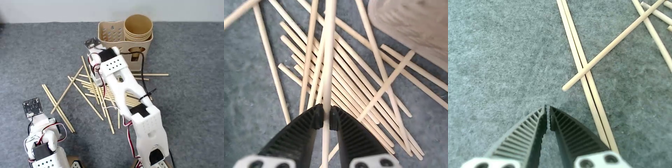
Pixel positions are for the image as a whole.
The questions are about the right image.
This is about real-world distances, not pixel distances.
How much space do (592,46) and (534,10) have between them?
7.8 cm

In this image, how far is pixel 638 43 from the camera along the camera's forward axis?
17.1cm

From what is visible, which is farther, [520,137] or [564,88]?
[564,88]

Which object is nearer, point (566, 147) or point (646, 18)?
point (566, 147)

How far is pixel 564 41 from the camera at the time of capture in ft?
0.558

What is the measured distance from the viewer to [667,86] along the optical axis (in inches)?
6.27

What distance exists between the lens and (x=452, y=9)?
18.0 cm

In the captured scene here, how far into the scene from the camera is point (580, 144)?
8.6 cm

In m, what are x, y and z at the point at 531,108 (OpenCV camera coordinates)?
(-0.026, 0.023, 0.152)

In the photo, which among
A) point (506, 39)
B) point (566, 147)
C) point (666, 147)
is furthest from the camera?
point (506, 39)

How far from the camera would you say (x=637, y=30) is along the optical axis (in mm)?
175

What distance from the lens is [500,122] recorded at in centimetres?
14.8

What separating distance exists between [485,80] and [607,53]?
128 millimetres

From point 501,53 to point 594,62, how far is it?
98 millimetres

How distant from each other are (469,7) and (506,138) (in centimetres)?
16.6

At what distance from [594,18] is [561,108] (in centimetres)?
10.8

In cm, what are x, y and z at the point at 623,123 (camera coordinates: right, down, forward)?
(6.0, 3.7, 14.9)

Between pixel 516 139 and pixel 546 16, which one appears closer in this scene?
pixel 516 139

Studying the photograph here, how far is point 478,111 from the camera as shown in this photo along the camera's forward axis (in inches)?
5.94

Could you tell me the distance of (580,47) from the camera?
16.5 cm

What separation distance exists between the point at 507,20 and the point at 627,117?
0.532ft

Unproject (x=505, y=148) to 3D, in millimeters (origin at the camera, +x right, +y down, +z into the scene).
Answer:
(-28, 34, 83)

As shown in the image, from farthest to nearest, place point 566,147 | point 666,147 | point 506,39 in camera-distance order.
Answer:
point 506,39 → point 666,147 → point 566,147
